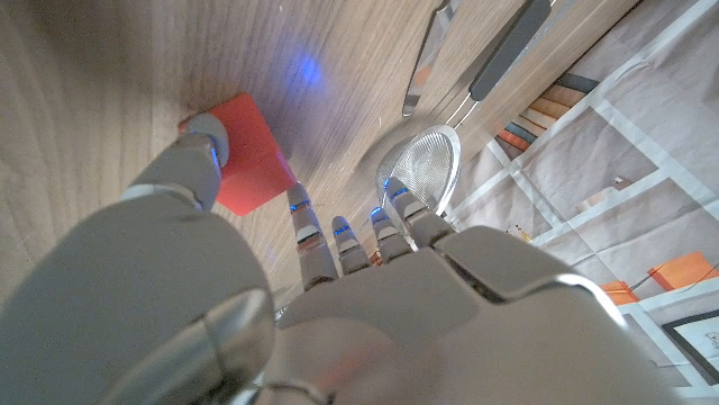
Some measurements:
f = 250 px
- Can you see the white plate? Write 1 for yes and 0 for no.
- 0
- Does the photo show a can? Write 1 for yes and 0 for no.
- 0
